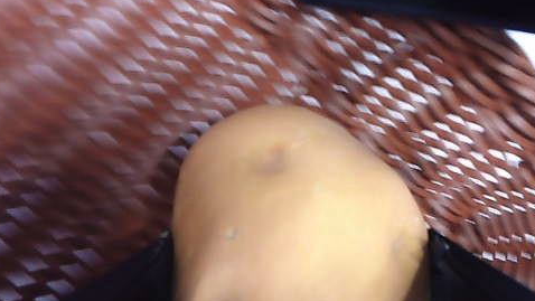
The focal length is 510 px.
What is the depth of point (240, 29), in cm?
17.4
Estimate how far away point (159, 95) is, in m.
0.168
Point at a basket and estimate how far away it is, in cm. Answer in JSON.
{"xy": [116, 13], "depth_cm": 16.2}
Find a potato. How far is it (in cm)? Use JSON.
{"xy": [300, 232], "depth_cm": 10.7}
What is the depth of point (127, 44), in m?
0.163
